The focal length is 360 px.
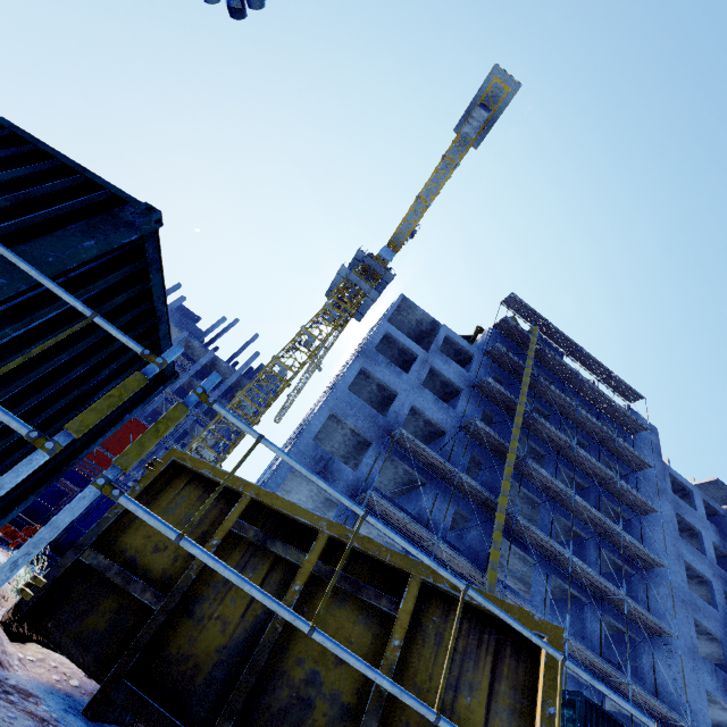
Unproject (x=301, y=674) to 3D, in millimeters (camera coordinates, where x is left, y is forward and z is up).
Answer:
(408, 2395, -2047)

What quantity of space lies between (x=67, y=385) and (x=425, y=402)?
21.6m

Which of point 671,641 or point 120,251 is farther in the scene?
point 671,641

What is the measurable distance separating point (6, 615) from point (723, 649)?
38.8 metres

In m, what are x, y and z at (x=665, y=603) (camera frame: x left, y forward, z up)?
(-19.90, 23.98, -15.85)

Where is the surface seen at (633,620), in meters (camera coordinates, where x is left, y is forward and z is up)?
(-16.19, 21.81, -15.44)

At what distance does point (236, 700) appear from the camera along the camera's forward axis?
2.26 metres

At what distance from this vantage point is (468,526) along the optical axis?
20.4 metres

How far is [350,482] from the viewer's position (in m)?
18.6

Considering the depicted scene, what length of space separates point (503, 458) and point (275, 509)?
76.3 ft

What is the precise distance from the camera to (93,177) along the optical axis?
9.73 ft

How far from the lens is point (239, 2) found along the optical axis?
955cm

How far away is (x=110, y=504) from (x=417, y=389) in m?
17.3

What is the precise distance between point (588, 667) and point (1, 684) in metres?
26.3

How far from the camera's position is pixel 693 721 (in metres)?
20.3

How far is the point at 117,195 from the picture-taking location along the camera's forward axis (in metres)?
2.95

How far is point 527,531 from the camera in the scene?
20.6 meters

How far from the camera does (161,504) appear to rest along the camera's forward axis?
10.8 feet

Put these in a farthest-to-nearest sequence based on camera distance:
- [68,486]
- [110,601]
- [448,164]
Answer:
1. [448,164]
2. [68,486]
3. [110,601]

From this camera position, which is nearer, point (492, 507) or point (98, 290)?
point (98, 290)

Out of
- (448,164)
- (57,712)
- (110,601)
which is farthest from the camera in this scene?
(448,164)

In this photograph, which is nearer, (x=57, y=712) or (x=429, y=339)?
(x=57, y=712)

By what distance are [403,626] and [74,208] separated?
152 inches
